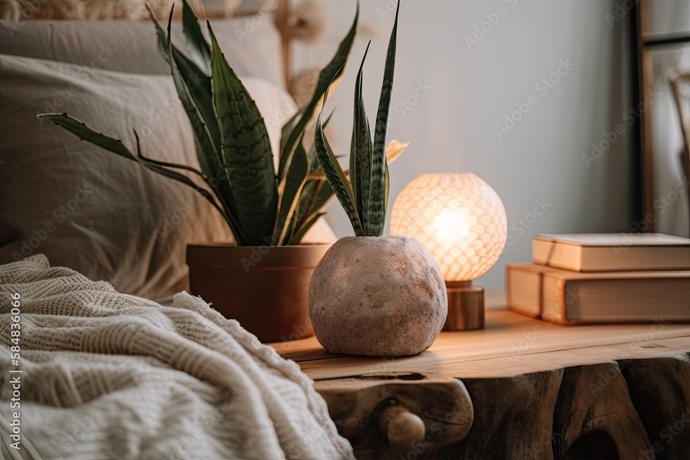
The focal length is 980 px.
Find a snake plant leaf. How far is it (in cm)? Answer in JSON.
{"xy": [201, 121], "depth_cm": 118.6}
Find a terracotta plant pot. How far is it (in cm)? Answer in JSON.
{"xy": [257, 285], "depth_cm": 116.7}
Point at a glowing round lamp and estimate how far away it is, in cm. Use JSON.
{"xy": [455, 235], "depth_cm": 126.2}
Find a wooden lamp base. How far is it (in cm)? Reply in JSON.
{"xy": [464, 306], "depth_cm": 126.1}
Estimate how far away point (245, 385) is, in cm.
90.4
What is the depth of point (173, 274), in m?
1.33
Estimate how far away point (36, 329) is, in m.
0.99
